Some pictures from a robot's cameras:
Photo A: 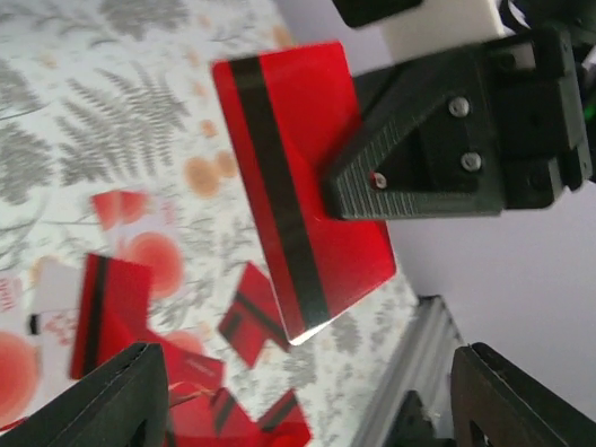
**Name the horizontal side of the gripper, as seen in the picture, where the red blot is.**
Left

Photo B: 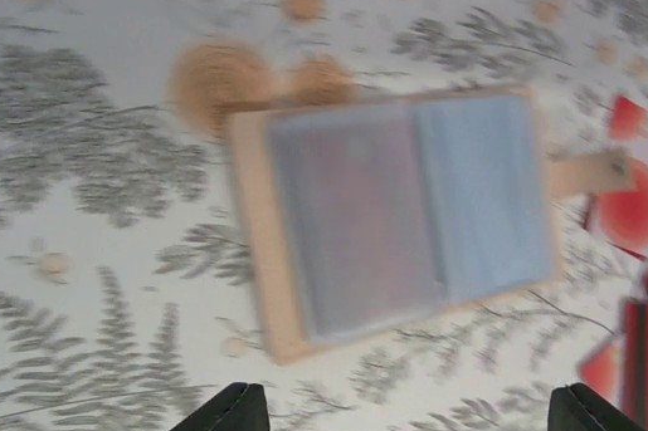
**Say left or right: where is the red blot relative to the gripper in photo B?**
Right

